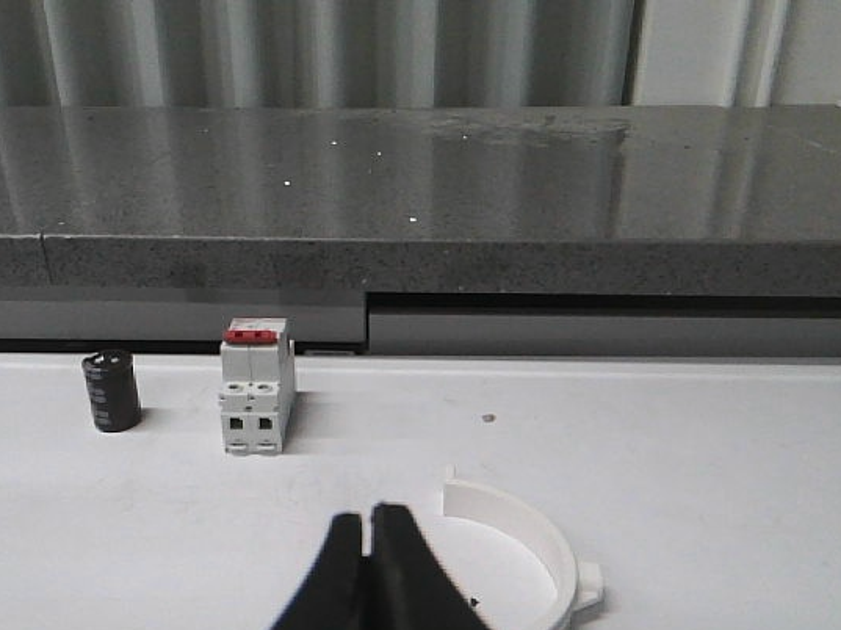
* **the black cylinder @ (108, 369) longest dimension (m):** 0.052
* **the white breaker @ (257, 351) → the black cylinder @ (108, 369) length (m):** 0.096
